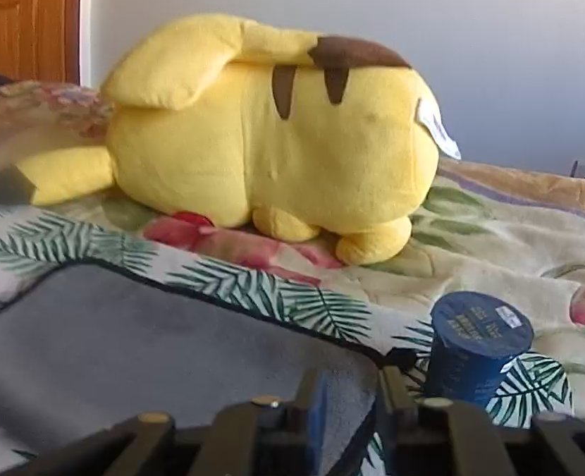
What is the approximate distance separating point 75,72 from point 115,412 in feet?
5.774

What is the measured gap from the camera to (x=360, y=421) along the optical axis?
296mm

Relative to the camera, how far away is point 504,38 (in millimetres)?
1248

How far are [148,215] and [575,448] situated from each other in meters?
0.526

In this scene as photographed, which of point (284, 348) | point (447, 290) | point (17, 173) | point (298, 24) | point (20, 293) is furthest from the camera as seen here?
point (298, 24)

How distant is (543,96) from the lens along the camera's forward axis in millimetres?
1272

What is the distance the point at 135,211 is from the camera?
552 mm

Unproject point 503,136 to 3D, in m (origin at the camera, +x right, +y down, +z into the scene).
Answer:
(0.587, -0.291, 1.365)

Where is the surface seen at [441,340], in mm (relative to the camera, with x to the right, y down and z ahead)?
(90, 62, 303)

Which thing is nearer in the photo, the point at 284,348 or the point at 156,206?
the point at 284,348

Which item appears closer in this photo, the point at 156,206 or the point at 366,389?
the point at 366,389

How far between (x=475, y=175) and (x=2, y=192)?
0.599 meters

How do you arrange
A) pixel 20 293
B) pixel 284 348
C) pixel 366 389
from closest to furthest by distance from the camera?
1. pixel 366 389
2. pixel 284 348
3. pixel 20 293

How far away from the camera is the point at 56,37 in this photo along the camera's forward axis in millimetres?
1594

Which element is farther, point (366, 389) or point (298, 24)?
point (298, 24)

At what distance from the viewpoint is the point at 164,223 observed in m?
0.543

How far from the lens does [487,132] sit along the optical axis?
1381mm

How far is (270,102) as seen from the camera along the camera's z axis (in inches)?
20.36

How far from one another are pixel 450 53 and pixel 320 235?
0.999 metres

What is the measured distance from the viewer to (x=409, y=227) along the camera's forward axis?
1.721ft

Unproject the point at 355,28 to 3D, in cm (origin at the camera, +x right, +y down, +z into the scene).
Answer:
(16.8, -59.7, 139.7)

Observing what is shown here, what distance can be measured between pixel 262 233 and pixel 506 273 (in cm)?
25.7

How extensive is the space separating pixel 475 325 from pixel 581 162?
4.083 feet
